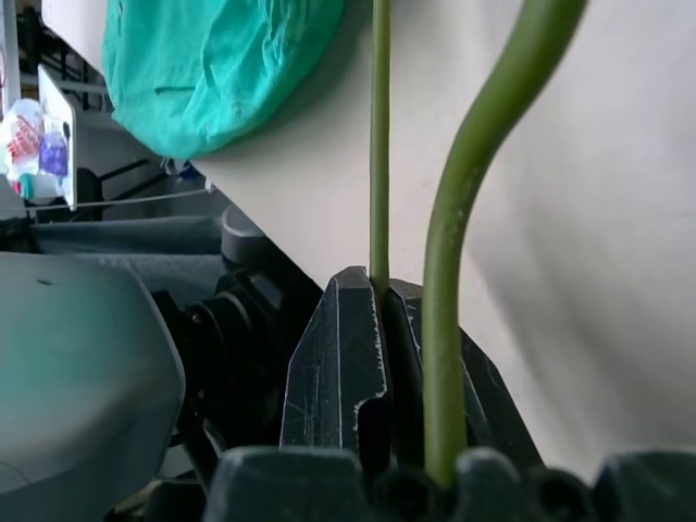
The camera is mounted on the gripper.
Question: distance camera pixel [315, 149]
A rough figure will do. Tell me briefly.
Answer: In this image, the depth of pixel [315, 149] is roughly 18 cm.

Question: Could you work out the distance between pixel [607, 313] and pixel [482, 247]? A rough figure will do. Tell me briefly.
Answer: Pixel [482, 247] lies at a distance from pixel [607, 313] of about 4 cm.

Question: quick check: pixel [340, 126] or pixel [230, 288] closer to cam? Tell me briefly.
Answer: Of pixel [340, 126] and pixel [230, 288], the lower depth value goes to pixel [340, 126].

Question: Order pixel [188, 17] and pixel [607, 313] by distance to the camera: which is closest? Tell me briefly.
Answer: From the camera's viewpoint, the closer of pixel [188, 17] and pixel [607, 313] is pixel [607, 313].

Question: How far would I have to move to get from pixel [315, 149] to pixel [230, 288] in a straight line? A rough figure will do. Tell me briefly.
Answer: The direct distance between pixel [315, 149] and pixel [230, 288] works out to 21 cm.

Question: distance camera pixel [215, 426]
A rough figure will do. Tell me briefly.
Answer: The distance between the lens and pixel [215, 426] is 32 cm.

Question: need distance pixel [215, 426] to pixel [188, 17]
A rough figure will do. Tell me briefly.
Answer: Pixel [188, 17] lies at a distance from pixel [215, 426] of about 28 cm.

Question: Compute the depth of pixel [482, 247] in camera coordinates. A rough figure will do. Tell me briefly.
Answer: The distance from the camera to pixel [482, 247] is 13 cm.

